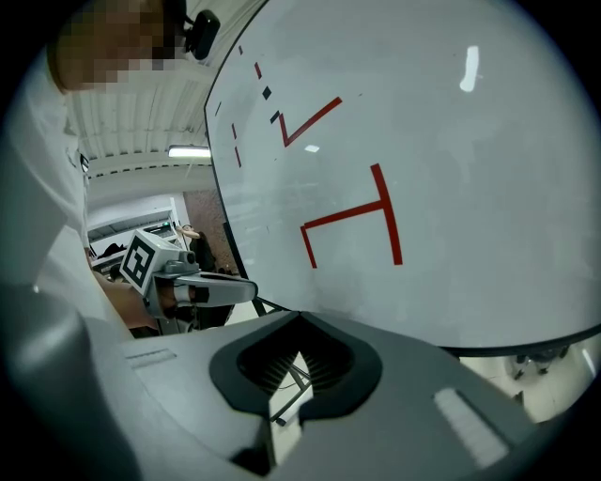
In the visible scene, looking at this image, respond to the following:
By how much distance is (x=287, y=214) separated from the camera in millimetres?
262

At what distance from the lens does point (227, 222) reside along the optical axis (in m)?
0.50

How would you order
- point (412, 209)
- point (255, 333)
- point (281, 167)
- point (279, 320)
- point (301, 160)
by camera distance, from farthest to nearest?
1. point (281, 167)
2. point (301, 160)
3. point (412, 209)
4. point (279, 320)
5. point (255, 333)

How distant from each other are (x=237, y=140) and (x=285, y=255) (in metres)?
0.33

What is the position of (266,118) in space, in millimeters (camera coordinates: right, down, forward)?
(-71, -240, 223)

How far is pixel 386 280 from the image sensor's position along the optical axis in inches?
6.73

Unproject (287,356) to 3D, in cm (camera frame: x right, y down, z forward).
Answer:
(-1.1, 8.6, 8.8)

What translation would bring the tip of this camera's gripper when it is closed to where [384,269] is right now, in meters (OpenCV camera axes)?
(0.114, -0.016, 0.062)

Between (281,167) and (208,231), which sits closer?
(281,167)

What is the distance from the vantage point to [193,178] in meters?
2.55

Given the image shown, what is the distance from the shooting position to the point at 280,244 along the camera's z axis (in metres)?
0.31

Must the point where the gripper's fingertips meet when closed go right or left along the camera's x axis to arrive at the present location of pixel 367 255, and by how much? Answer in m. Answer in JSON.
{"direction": "right", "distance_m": 0.095}

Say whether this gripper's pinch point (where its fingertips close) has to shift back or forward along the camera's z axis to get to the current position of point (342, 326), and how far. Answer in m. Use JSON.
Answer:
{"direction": "back", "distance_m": 0.028}

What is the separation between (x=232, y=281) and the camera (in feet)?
0.57

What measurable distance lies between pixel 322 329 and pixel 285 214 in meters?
0.22

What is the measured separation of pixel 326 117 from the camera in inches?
6.08

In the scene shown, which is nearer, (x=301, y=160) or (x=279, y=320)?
(x=279, y=320)

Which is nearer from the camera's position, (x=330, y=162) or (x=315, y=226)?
(x=330, y=162)

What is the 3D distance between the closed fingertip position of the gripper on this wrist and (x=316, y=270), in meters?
0.15

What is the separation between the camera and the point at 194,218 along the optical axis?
3.40m

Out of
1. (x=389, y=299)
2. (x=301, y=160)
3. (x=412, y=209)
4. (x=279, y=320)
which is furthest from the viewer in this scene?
(x=301, y=160)

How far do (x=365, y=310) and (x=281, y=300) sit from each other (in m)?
0.25

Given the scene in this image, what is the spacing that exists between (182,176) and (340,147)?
3563 mm

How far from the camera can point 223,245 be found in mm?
3962

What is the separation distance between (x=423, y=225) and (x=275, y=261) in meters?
0.30

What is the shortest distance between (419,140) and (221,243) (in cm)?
463.3

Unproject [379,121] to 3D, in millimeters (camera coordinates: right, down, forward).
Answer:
(85, -132, 117)
